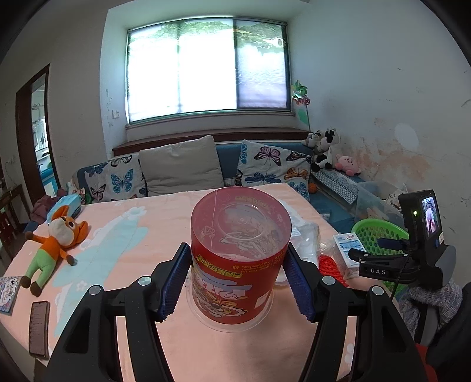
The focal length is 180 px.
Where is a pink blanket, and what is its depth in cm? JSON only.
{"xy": [133, 235], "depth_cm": 45.8}
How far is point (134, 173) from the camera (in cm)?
122.7
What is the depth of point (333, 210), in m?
1.088
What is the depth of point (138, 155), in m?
1.222
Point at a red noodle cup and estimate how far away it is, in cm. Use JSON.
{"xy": [241, 227], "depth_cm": 9.1}
